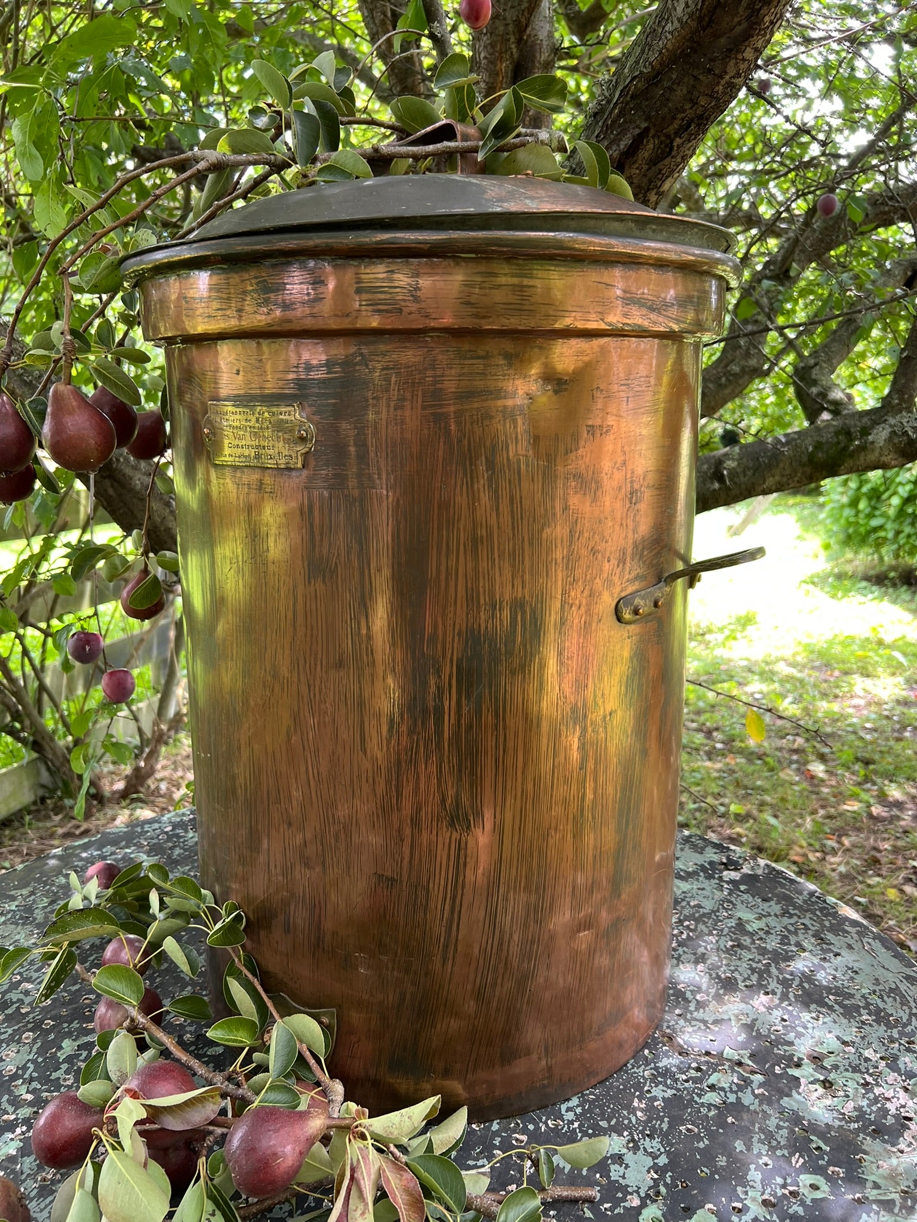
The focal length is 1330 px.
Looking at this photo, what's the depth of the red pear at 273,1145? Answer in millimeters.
751
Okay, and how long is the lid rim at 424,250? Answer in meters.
0.365
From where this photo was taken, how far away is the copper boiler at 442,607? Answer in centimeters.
84.6
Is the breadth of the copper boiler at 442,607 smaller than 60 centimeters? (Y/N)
Y.
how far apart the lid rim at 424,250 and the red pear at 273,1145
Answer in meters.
0.523
